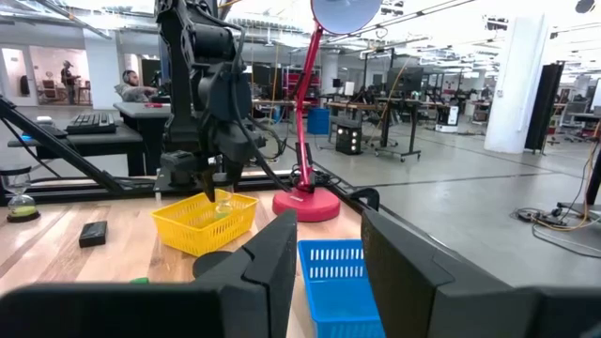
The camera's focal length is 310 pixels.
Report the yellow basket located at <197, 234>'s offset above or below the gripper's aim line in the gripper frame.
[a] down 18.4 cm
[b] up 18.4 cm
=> a
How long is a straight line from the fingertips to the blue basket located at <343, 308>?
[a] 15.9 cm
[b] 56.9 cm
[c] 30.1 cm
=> c
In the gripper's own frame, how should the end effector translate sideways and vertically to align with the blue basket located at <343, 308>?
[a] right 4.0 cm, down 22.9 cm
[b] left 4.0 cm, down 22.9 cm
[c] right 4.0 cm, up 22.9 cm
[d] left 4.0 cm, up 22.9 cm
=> a
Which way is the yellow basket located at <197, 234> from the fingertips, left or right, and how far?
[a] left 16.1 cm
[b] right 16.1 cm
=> a
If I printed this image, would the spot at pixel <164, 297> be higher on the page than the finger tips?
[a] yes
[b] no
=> b
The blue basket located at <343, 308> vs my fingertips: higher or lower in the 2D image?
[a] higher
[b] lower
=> b
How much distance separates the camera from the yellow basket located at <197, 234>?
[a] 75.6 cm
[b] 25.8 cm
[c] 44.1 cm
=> c
